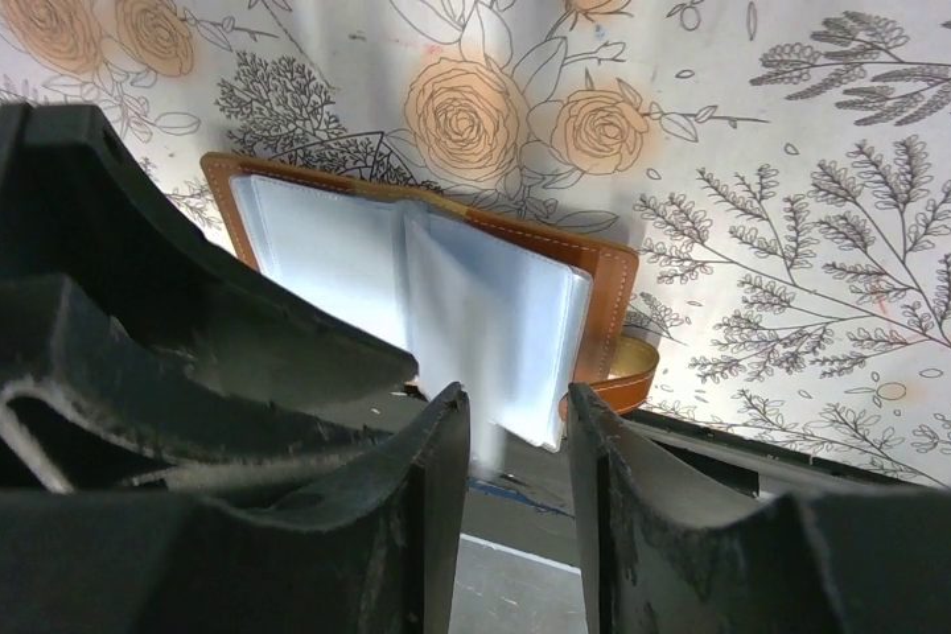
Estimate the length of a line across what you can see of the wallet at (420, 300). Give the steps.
True span: about 17.2 cm
Edge pixels: (233, 247), (654, 367)
Apparent span = sqrt((654 - 233)^2 + (367 - 247)^2) = 438 px
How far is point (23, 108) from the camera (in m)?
0.119
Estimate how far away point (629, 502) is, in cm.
7.5
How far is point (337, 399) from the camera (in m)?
0.194
